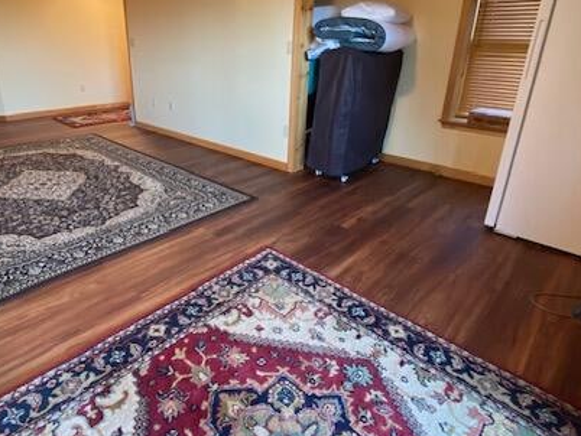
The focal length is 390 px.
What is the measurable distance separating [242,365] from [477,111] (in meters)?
3.07

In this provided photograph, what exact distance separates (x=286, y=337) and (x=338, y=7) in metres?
3.17

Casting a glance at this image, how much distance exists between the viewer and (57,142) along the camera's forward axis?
4205 mm

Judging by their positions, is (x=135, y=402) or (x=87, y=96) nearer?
(x=135, y=402)

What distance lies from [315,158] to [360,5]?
131cm

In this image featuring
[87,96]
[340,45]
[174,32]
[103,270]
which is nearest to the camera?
[103,270]

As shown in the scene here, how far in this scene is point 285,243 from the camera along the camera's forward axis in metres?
2.49

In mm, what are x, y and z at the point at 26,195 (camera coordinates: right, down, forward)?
(-2117, -181, 2870)

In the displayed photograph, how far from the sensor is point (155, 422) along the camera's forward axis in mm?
1355

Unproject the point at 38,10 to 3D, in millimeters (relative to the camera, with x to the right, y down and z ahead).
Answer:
(-3692, -3026, 4953)

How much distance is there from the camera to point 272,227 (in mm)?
2662

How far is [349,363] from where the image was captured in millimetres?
1677

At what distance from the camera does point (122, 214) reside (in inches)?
106

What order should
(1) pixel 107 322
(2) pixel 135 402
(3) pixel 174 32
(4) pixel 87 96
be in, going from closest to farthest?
1. (2) pixel 135 402
2. (1) pixel 107 322
3. (3) pixel 174 32
4. (4) pixel 87 96

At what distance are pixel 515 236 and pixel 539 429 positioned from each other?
4.78 feet

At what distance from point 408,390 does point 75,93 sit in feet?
20.8

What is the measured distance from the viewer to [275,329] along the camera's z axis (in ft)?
5.90

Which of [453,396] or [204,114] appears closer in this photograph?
[453,396]

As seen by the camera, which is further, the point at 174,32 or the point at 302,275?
the point at 174,32

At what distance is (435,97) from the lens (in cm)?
363

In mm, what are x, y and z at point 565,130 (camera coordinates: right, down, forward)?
(1508, -506, 2304)

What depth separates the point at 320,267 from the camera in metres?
2.26

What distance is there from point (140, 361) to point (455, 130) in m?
3.22
